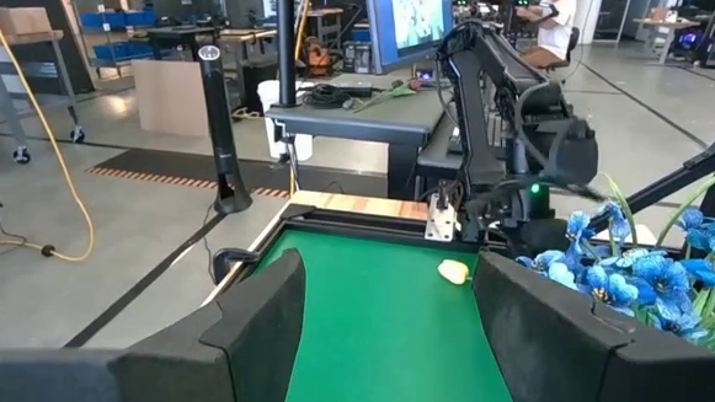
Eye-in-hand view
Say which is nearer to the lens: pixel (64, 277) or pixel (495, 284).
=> Pixel (495, 284)
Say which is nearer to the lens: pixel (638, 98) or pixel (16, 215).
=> Pixel (16, 215)
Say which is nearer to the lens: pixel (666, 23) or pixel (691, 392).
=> Pixel (691, 392)
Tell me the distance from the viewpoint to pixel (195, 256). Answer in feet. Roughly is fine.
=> 7 feet
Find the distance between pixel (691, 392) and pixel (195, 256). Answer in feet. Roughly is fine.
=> 8 feet
